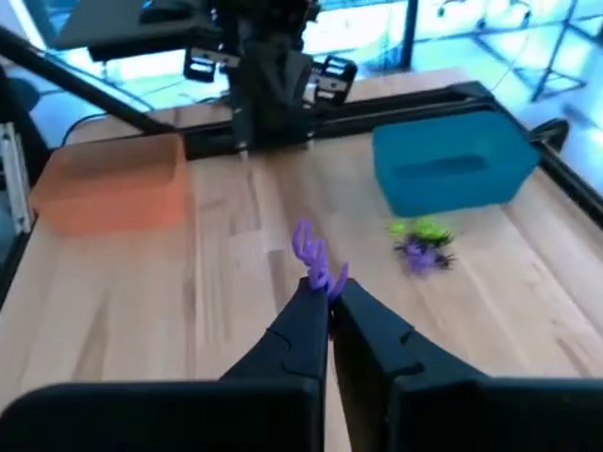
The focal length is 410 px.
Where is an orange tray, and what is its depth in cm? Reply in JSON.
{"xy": [124, 170], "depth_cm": 59.5}
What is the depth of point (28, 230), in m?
0.560
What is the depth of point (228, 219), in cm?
55.2
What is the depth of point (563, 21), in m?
2.774
